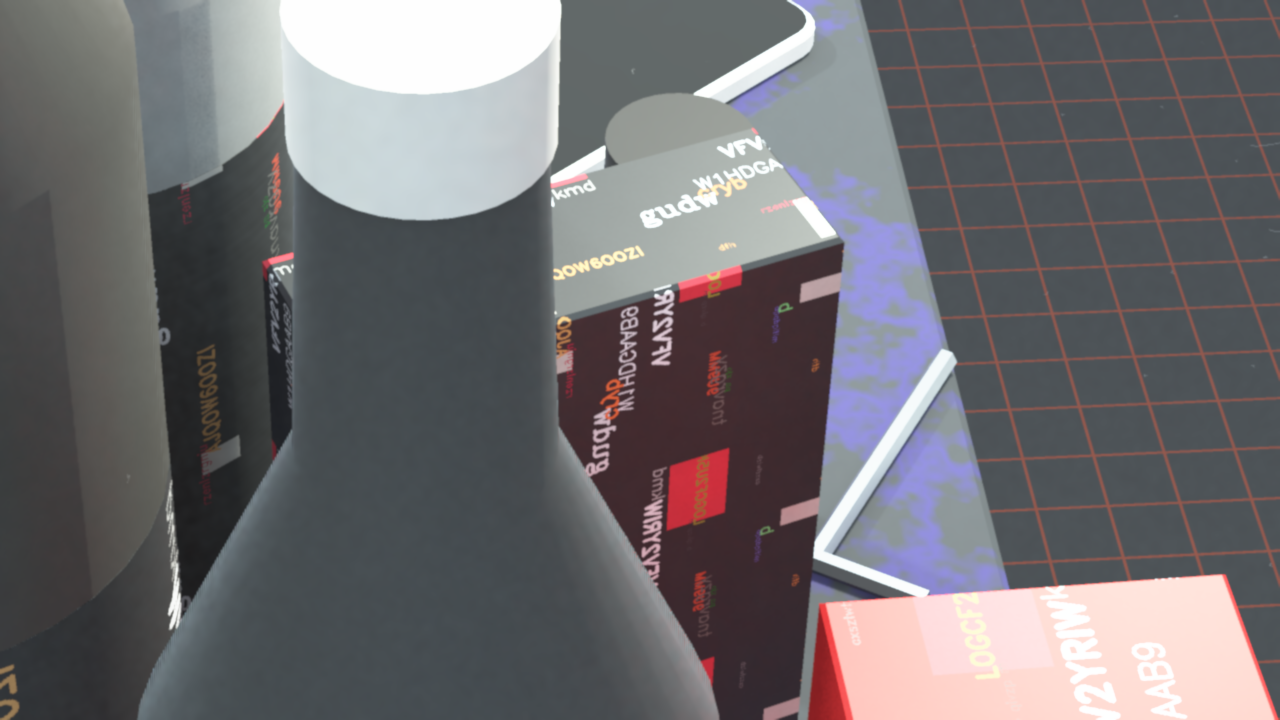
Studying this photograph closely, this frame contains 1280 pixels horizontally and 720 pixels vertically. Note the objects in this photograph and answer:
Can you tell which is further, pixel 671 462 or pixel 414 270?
pixel 671 462

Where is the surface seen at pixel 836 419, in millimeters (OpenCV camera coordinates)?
(45, 13, 755)

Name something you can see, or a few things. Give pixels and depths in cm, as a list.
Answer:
- hex key (868, 484): 73.4 cm

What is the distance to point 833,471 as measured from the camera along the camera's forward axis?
2.436 ft

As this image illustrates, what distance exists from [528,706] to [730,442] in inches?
7.09

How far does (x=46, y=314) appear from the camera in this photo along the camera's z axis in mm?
452

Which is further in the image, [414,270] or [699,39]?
[699,39]

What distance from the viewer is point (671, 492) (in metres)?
0.576

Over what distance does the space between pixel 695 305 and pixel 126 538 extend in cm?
10.7

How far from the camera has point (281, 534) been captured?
398 millimetres

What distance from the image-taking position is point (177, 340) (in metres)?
0.594

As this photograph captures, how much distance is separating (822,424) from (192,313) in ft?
0.372

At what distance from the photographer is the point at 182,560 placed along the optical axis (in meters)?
0.630

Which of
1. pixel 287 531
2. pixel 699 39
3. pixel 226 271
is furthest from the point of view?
pixel 699 39

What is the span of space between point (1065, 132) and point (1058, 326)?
0.606 ft

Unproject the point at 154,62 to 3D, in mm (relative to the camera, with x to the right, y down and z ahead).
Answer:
(-81, -49, 553)

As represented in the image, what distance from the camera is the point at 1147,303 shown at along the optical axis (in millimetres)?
1950

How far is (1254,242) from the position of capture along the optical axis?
1.995m
